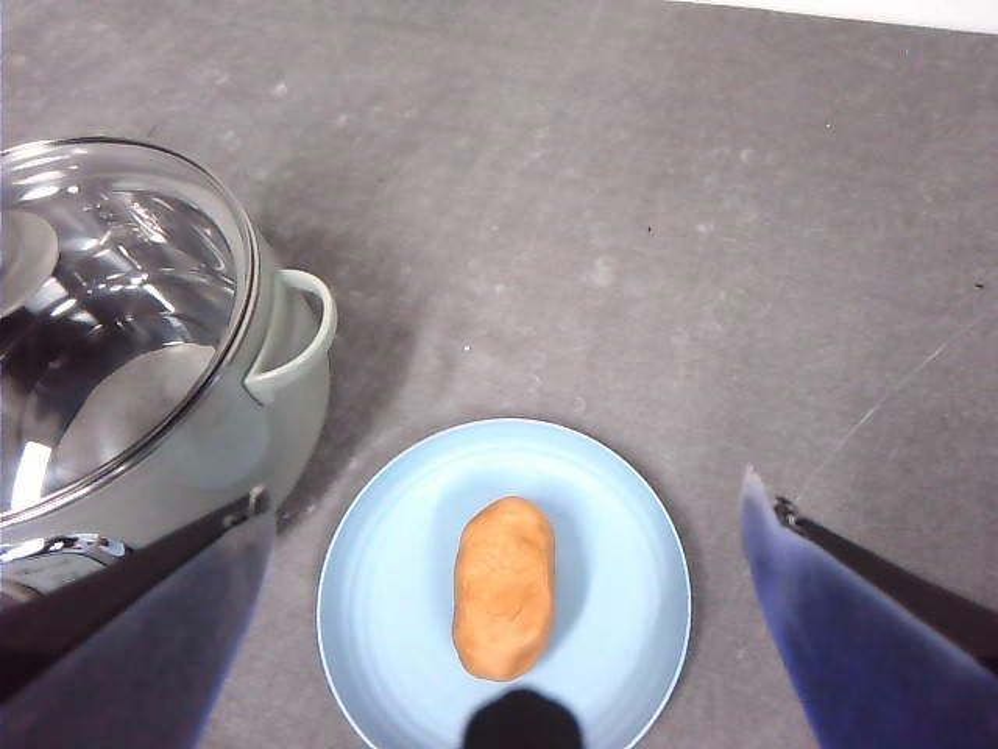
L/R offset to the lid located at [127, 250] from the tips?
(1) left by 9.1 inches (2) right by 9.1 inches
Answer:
(1) left by 9.1 inches
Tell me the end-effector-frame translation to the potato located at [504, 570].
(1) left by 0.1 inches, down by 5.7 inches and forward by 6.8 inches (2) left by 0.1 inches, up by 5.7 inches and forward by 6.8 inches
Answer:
(1) left by 0.1 inches, down by 5.7 inches and forward by 6.8 inches
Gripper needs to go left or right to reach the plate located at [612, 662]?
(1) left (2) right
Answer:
(2) right
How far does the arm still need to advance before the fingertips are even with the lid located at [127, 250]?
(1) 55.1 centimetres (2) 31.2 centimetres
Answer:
(2) 31.2 centimetres
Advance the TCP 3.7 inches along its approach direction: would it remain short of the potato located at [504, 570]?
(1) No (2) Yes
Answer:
(2) Yes
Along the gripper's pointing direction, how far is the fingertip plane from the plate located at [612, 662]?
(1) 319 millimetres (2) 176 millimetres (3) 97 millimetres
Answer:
(2) 176 millimetres
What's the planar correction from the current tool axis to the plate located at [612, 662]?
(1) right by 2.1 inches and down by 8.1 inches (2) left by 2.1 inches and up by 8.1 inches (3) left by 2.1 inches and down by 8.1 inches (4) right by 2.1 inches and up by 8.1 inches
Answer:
(1) right by 2.1 inches and down by 8.1 inches
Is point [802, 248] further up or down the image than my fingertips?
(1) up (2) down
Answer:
(1) up
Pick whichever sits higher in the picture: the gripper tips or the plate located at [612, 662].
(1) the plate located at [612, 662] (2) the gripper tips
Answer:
(2) the gripper tips
